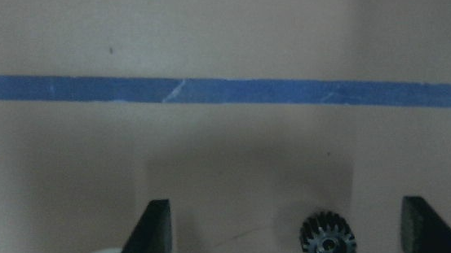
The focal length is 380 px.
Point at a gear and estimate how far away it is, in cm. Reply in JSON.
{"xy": [329, 243], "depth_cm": 15.4}
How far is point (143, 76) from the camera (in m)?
0.149
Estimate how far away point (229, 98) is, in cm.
15.1
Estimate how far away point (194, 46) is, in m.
0.148
